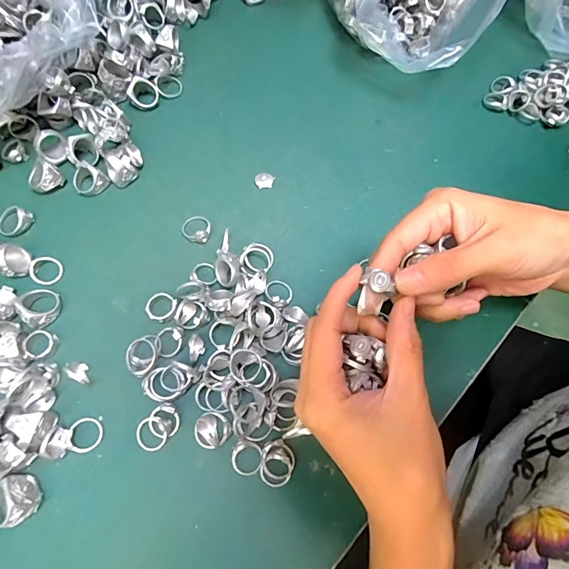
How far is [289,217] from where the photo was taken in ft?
1.107

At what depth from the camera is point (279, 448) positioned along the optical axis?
0.262 meters

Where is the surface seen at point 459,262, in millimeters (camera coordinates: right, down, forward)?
(87, -11, 196)

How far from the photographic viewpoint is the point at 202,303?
30.0 cm

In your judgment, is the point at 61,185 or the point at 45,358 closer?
the point at 45,358

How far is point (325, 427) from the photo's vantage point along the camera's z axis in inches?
7.17

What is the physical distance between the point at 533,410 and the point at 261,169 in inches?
11.47

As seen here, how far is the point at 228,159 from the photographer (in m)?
0.357

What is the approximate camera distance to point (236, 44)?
0.416m

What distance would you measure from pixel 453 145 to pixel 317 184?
147 mm

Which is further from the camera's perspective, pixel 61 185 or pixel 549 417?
pixel 61 185

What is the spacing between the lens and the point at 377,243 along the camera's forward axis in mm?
331

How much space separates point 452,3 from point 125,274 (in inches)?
17.08

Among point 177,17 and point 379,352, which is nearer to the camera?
point 379,352

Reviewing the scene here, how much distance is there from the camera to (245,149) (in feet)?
1.183

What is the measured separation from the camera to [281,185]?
348 mm

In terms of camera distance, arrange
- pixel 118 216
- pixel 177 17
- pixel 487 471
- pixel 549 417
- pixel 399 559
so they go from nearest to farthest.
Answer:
1. pixel 399 559
2. pixel 549 417
3. pixel 487 471
4. pixel 118 216
5. pixel 177 17

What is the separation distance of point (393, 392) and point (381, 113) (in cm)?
29.4

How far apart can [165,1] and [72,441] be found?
42.2 centimetres

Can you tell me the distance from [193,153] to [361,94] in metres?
0.177

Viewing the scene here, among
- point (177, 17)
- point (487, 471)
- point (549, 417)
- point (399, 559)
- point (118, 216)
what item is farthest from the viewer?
point (177, 17)

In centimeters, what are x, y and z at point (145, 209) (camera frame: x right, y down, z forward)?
(-11.7, -6.3, 33.1)

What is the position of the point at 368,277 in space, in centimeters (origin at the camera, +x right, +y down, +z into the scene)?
(4.3, -0.3, 20.3)
